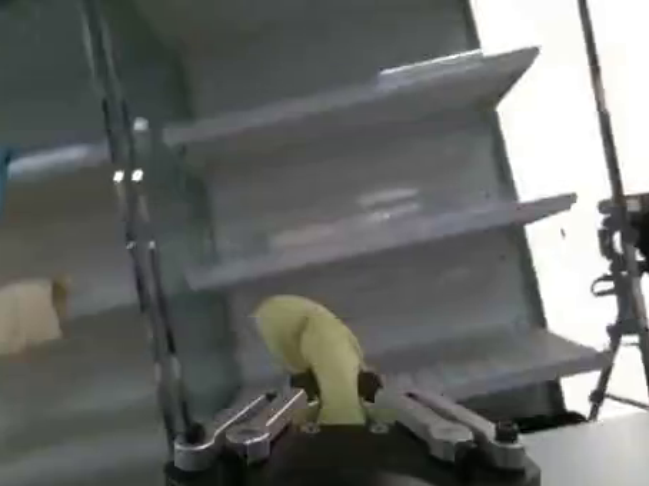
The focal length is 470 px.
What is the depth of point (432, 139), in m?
1.43
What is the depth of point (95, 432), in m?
1.24
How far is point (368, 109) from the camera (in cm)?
115.6
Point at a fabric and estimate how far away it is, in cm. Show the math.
Position in the image: (15, 312)
Opposite edges: (8, 284), (25, 349)
Apparent size = √((25 - 8)² + (349 - 284)²) = 67 px
Actual size ≈ 15.4 cm
Depth = focal length × actual size / apparent size = 470 × 15.4 / 67 = 108.0 cm
